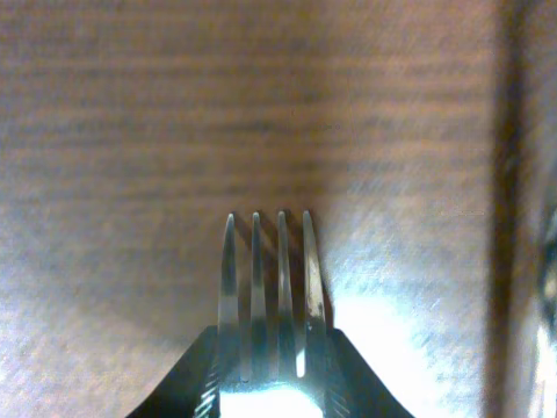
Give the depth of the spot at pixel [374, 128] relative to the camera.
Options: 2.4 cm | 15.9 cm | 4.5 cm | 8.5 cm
8.5 cm
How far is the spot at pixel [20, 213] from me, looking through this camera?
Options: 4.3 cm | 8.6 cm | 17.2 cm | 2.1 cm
8.6 cm
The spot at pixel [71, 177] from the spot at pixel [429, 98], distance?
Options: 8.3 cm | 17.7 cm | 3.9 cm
8.3 cm
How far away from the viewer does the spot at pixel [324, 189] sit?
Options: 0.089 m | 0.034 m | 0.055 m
0.089 m
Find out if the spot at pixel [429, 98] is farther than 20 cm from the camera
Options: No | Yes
No
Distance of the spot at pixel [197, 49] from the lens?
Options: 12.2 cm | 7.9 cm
7.9 cm
